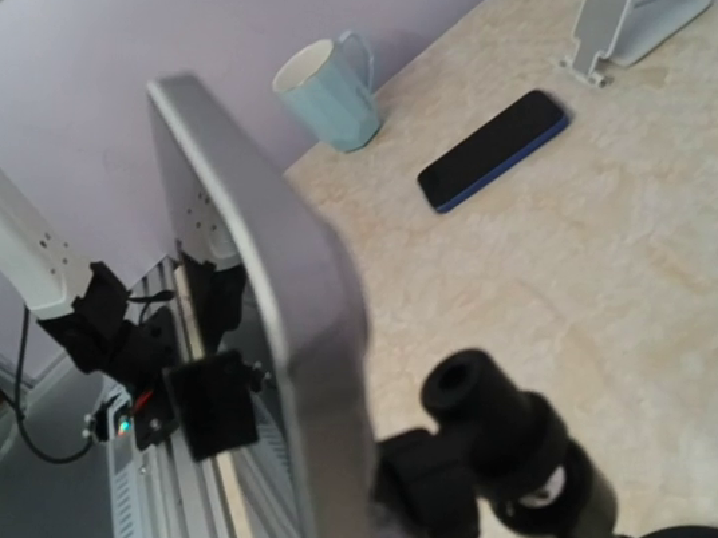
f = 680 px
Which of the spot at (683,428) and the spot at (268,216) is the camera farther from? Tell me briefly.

That would be the spot at (683,428).

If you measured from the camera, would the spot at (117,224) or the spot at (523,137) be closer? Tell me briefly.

The spot at (523,137) is nearer.

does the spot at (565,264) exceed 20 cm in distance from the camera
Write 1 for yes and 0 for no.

1

